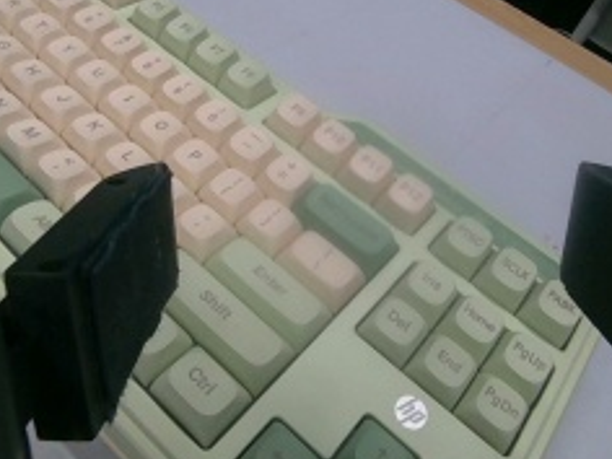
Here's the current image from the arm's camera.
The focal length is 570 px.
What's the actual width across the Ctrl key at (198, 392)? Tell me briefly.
Probably around 0.9 inches.
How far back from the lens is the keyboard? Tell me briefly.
Around 6.9 inches.
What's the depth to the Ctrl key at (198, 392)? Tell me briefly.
The Ctrl key at (198, 392) sits about 5.9 inches away.
